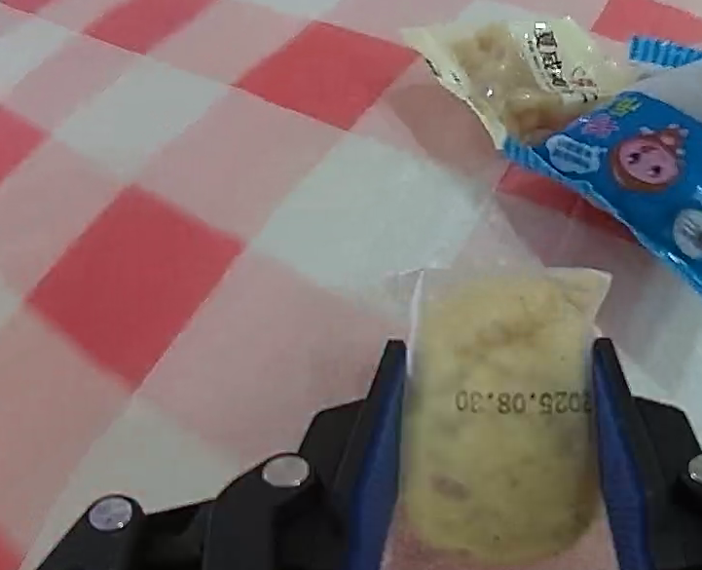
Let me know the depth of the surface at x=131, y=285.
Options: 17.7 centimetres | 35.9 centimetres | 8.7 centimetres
17.7 centimetres

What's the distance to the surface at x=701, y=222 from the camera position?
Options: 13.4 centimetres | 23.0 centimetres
13.4 centimetres

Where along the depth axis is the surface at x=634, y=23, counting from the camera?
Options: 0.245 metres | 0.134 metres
0.245 metres

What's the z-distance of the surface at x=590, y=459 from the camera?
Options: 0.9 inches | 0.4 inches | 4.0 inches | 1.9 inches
4.0 inches

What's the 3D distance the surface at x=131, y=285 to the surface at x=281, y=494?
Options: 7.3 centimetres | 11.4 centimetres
11.4 centimetres

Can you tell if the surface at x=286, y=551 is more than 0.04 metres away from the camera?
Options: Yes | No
Yes

